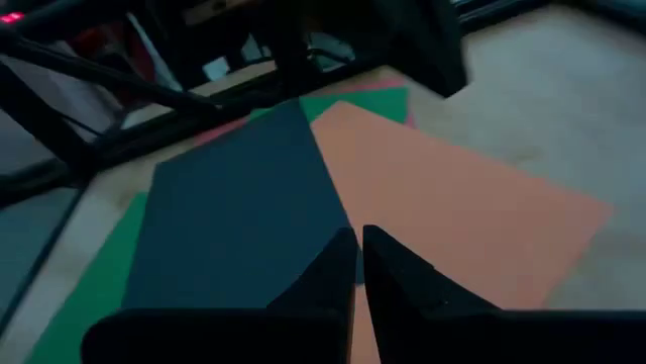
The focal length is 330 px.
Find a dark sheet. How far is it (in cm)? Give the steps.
Location: (245, 213)
Endpoints: (130, 275), (329, 179)
Span in the image = √((329 − 130)² + (275 − 179)²) = 221 px
Physical span ≈ 22.3 cm
Depth = focal length × physical span ÷ span in the image = 330 × 22.3 ÷ 221 = 33.3 cm
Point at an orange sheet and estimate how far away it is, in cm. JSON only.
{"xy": [501, 228], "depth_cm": 24.4}
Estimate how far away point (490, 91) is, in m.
0.356
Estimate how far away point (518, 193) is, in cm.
25.9
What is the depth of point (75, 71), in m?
0.405
